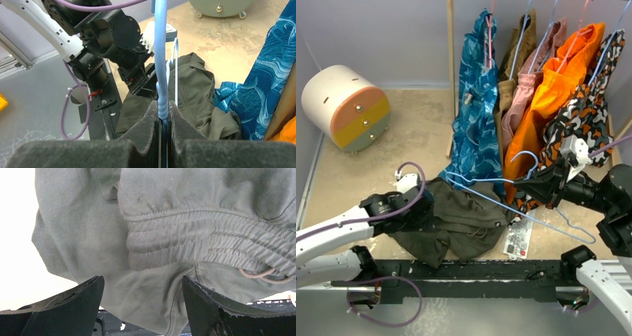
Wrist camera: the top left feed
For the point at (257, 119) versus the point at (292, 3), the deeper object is the point at (257, 119).
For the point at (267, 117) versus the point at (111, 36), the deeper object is the point at (111, 36).
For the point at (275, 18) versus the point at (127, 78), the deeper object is the point at (275, 18).
